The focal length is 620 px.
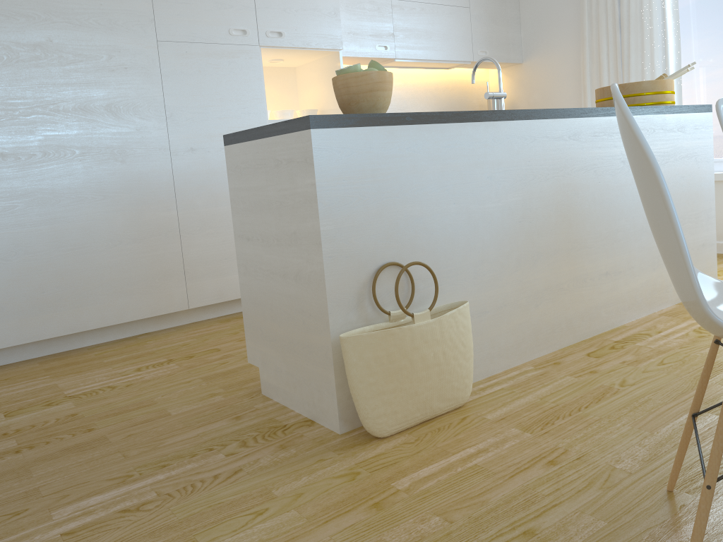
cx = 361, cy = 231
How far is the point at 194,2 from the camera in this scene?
3.42 meters

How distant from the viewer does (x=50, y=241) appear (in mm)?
3030

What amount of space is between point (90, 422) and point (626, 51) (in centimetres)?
414

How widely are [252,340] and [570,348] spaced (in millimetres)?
1249

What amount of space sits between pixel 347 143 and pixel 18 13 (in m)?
2.03

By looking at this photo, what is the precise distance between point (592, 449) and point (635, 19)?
3.69 meters

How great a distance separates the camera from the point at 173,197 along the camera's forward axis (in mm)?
3378

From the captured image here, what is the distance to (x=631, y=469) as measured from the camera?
1523 mm

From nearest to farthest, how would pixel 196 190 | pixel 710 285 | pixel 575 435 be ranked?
1. pixel 710 285
2. pixel 575 435
3. pixel 196 190

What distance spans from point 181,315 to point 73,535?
2.10 meters

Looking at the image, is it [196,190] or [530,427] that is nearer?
[530,427]

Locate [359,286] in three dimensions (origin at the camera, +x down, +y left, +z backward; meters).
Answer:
(0.17, 0.01, -1.90)

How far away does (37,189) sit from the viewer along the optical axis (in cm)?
299

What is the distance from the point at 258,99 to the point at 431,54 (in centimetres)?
164

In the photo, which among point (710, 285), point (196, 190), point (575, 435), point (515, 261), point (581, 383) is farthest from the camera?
point (196, 190)

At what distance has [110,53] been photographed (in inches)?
125

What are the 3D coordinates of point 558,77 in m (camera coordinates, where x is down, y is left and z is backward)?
(-1.25, -1.60, -5.06)

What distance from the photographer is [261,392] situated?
2.31 meters

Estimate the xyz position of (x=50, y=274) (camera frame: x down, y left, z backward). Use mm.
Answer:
(210, 1510, -3034)

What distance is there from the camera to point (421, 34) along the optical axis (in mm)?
4648

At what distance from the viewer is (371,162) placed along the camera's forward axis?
1912 mm

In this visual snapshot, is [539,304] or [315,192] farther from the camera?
[539,304]

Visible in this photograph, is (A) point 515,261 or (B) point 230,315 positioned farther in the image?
(B) point 230,315
